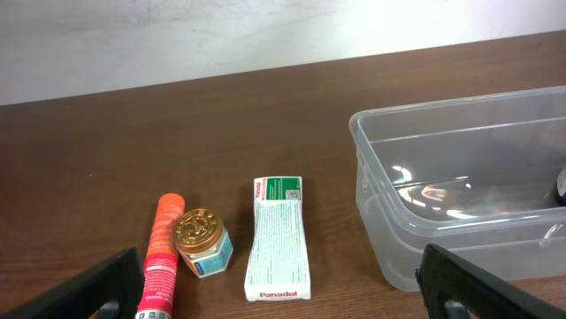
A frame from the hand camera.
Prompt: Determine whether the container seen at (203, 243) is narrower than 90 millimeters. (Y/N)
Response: Y

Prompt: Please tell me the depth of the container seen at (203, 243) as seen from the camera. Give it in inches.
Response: 9.0 inches

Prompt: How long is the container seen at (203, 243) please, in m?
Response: 0.059 meters

